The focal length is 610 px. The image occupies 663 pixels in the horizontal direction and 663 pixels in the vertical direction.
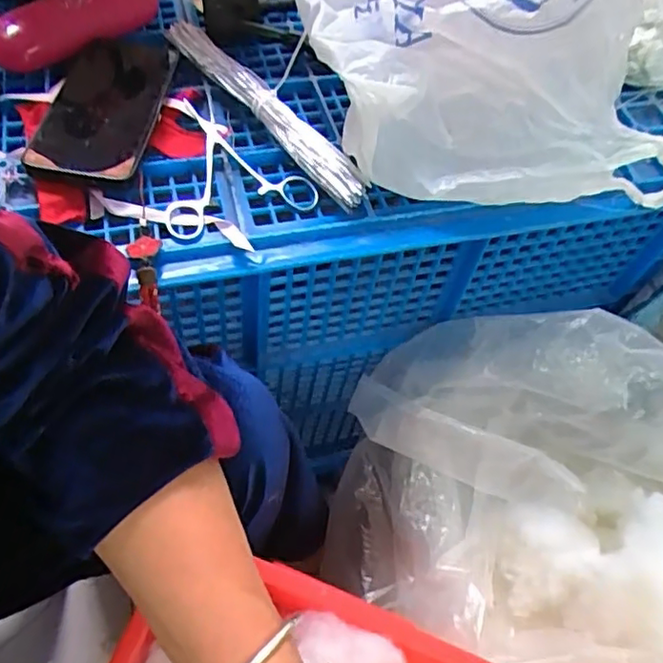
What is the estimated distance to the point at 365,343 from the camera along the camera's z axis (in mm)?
575

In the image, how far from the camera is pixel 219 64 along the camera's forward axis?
19.43 inches

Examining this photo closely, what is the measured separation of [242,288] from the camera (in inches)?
17.88

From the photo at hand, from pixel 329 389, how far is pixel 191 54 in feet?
1.15

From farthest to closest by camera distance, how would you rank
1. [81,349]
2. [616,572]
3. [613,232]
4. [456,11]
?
1. [613,232]
2. [616,572]
3. [456,11]
4. [81,349]

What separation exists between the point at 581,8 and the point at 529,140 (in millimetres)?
87

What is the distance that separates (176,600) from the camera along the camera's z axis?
0.28 metres

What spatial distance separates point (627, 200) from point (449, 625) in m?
0.34

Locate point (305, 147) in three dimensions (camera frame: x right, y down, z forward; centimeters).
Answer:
(-2.0, -13.8, 45.2)

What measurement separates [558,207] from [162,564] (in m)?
0.37

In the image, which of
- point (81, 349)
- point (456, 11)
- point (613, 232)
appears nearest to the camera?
point (81, 349)

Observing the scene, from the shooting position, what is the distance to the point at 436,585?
498mm

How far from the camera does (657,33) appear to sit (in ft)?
1.70

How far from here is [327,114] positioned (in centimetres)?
52.7

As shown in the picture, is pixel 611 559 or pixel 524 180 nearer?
pixel 524 180

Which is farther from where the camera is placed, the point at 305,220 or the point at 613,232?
the point at 613,232

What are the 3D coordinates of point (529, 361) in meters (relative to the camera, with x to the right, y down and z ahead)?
(0.152, 0.022, 0.478)

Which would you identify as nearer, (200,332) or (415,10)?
(415,10)

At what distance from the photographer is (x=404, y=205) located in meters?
0.45

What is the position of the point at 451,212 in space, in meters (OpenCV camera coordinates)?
(0.088, -0.088, 0.450)

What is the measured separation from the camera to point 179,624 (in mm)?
277

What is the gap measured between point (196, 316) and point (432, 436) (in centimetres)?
21.1

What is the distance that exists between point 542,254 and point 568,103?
5.35 inches
